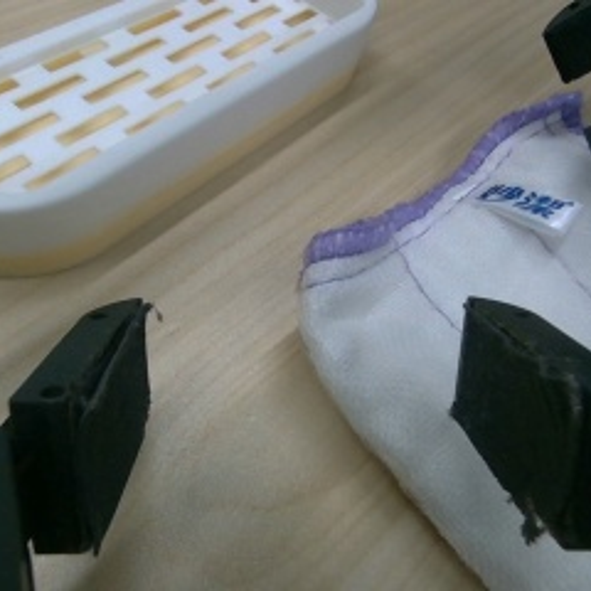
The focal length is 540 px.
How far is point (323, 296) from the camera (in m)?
0.126
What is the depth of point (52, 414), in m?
0.064
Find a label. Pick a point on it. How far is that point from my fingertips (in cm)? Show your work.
Where the fingertips would meet: pixel (309, 331), depth ≈ 11.4 cm
Label: pixel (545, 213), depth ≈ 14.3 cm
Forward = object depth − fingertip depth = 14.3 − 11.4 = 2.9 cm
Right of the fingertips ≈ 6.6 cm
Down from the fingertips ≈ -3.0 cm
Distance = √(forward² + right² + down²) = √(2.9² + 6.6² + (-3.0)²) = 7.8 cm
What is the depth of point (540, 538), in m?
0.091
